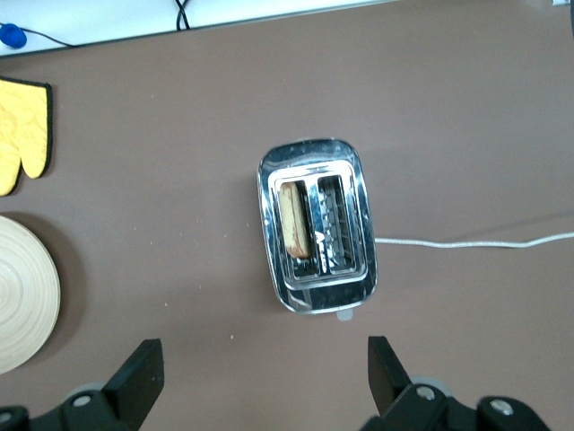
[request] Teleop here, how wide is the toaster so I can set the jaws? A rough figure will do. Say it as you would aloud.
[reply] One hundred fifty-six millimetres
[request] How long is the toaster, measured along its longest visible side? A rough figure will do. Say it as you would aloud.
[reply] Two hundred forty-seven millimetres
